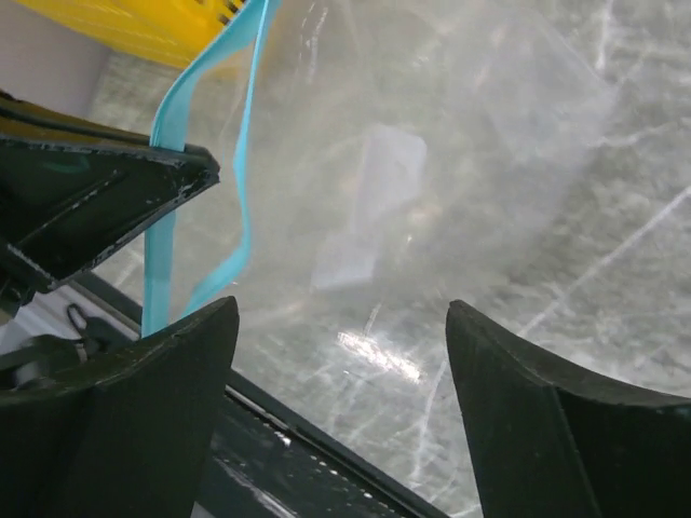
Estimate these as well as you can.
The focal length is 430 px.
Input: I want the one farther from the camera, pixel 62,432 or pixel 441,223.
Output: pixel 441,223
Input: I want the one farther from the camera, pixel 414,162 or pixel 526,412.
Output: pixel 414,162
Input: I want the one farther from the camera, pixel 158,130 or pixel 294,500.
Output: pixel 294,500
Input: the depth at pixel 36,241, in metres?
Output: 0.169
